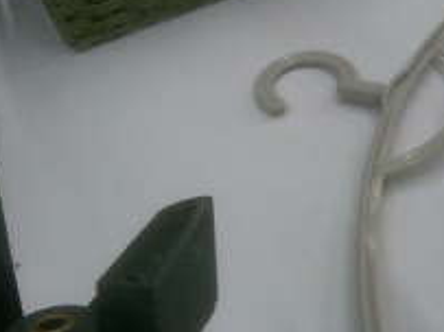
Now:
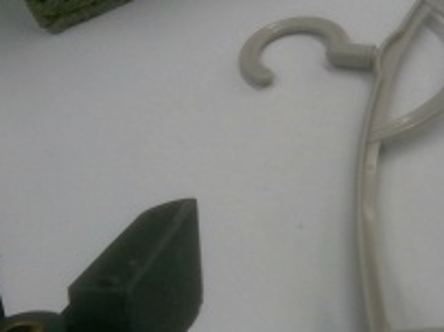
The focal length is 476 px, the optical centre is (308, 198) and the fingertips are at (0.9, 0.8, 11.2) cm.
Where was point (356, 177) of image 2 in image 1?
[361, 207]
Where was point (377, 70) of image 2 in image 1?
[384, 107]
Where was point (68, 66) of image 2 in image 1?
[91, 84]
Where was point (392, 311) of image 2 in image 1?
out of view
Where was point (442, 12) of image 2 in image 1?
out of view
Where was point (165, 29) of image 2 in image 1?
[184, 54]
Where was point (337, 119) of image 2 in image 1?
[345, 151]
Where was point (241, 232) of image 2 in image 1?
[250, 253]
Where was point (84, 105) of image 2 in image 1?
[104, 123]
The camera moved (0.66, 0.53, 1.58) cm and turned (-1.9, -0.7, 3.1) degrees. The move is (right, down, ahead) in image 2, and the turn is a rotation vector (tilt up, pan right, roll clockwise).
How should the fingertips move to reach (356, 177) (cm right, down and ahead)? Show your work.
Same point in image 1: (361, 207)
Lens distortion: small, but the shift is too small to rely on once the turn is undone
Depth by eye ~ 22.3 cm
Right of the camera = (x - centre x) * depth / focal length = (356 - 308) * 22.3 / 476 = 2.2 cm
Down from the camera = (y - centre y) * depth / focal length = (177 - 198) * 22.3 / 476 = -1.0 cm
Offset = (right, down, depth) - fingertips = (2.2, -1.0, 22.3) - (0.9, 0.8, 11.2) = (1.3, -1.8, 11.1) cm
If I closed now, would that point be between the fingertips? no
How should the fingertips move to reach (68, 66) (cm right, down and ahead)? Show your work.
Same point in image 1: (91, 84)
Lens distortion: small
With the camera's turn undone = (91, 84) rotated by (1.9, 0.7, -3.1) degrees = (90, 80)
Shift in x = 90 - 68 = 22 px
Pixels from centre = 90 - 308 = -218 px
Depth = (focal length * move right - pixels from centre * move ahead) / shift = (476 * 0.66 - (-218) * 1.58) / 22 = (314.16 - (-344.44)) / 22 = 658.6 / 22 = 29.9 cm
Right of the camera ~ -15.2 cm
Down from the camera ~ -8.4 cm
Offset = (right, down, depth) - fingertips = (-15.2, -8.4, 29.9) - (0.9, 0.8, 11.2) = (-16.1, -9.2, 18.7) cm
If I closed now, would that point be between the fingertips? no
